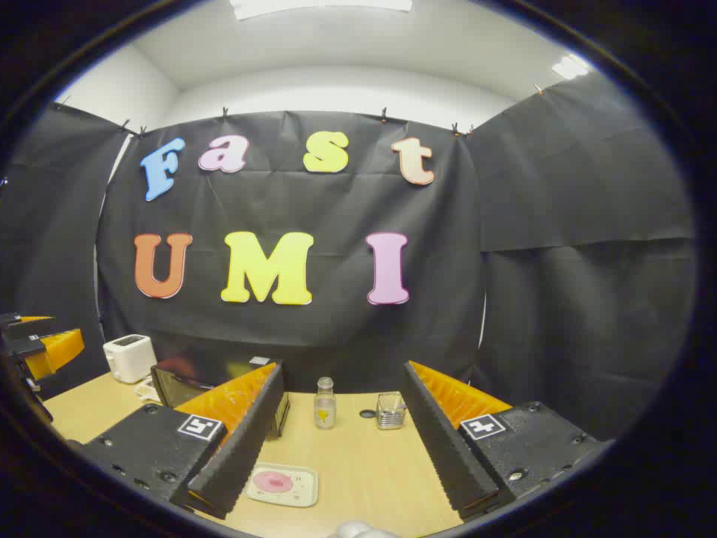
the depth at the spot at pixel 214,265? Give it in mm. 793
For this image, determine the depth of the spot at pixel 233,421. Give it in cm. 7.0
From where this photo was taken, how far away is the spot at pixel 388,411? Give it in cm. 55.4
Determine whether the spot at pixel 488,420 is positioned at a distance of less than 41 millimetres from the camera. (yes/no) No.
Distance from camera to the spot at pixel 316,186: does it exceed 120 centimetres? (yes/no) No.
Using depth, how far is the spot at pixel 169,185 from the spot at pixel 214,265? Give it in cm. 51.8
